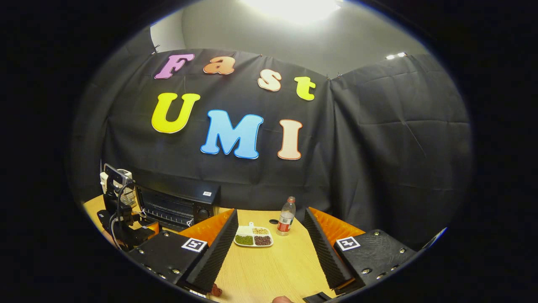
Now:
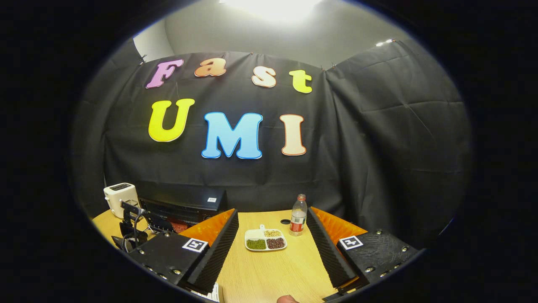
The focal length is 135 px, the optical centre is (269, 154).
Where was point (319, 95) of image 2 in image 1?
[320, 103]
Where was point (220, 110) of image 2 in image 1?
[224, 108]
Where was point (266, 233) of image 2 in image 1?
[254, 231]
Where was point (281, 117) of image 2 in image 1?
[281, 121]
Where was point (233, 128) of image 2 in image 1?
[233, 127]
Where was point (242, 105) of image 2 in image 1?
[245, 106]
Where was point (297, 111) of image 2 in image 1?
[297, 117]
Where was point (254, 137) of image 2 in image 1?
[252, 138]
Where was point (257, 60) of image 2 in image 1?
[265, 62]
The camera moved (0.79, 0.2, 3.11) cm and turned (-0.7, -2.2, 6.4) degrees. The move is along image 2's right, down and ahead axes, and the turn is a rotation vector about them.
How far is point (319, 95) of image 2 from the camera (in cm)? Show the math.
In image 1: (320, 103)
Lens distortion: too large to triangulate
Estimated depth ≈ 89.6 cm
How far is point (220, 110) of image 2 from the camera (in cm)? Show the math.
In image 1: (224, 108)
Lens distortion: too large to triangulate
Estimated depth ≈ 69.7 cm
